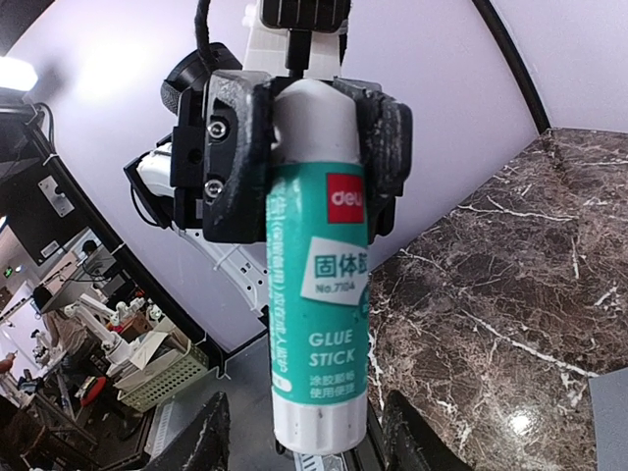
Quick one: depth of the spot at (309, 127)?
0.068 meters
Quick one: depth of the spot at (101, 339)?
1.080 meters
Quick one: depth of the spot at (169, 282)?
0.696 meters
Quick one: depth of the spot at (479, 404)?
0.309 meters
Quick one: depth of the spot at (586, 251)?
0.353 meters
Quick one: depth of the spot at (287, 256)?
0.068 meters
